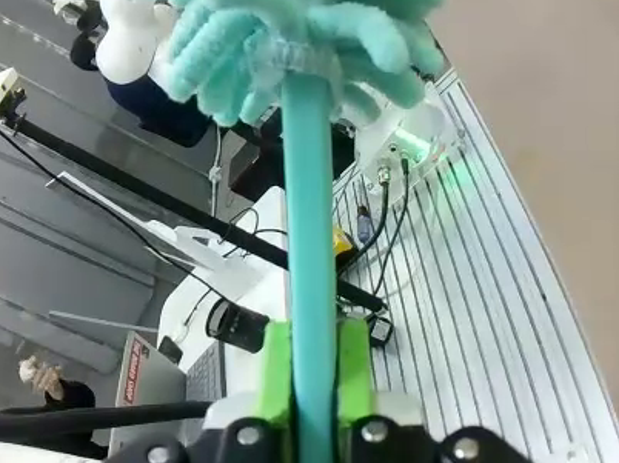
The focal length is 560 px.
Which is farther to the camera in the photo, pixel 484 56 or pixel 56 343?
pixel 56 343

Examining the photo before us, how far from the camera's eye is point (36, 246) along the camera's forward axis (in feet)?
10.907

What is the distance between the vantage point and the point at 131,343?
3.531 feet

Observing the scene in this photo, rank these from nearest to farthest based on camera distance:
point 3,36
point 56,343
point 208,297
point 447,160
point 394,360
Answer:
point 394,360 < point 447,160 < point 208,297 < point 56,343 < point 3,36

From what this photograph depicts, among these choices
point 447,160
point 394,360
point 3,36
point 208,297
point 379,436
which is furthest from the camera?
point 3,36

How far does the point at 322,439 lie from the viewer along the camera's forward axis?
0.387 feet

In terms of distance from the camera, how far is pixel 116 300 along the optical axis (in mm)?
3673

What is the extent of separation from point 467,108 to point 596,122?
45.2cm

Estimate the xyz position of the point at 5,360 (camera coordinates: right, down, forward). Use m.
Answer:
(-1.735, 0.761, 2.803)

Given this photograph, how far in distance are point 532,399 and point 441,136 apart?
555 mm

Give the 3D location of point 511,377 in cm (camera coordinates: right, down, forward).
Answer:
(27.1, 19.7, 69.4)

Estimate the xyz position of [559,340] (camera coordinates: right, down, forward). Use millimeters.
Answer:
(323, 144, 661)

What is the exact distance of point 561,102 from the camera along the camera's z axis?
0.636 meters

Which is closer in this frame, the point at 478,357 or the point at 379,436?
the point at 379,436

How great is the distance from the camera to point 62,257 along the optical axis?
136.31 inches

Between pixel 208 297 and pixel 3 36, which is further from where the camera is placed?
pixel 3 36

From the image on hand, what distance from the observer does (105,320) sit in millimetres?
3536

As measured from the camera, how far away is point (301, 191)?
0.111m

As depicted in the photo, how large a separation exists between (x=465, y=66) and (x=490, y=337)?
418 millimetres

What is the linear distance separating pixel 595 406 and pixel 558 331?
0.398 ft

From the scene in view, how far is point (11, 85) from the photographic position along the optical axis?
533 mm

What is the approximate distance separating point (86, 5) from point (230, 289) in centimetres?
168.4

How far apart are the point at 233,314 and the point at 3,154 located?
311.8 cm
